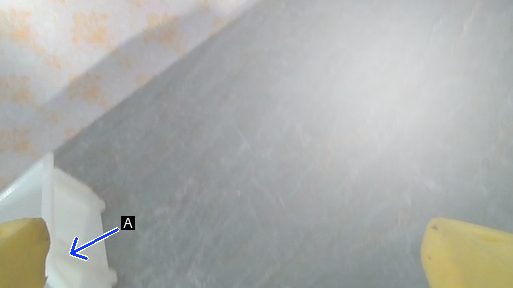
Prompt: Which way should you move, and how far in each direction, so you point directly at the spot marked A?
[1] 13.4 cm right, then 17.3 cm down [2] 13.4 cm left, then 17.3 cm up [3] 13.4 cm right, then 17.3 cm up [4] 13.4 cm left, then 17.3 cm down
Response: [4] 13.4 cm left, then 17.3 cm down

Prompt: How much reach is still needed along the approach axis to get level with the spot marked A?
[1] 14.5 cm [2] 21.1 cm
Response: [1] 14.5 cm

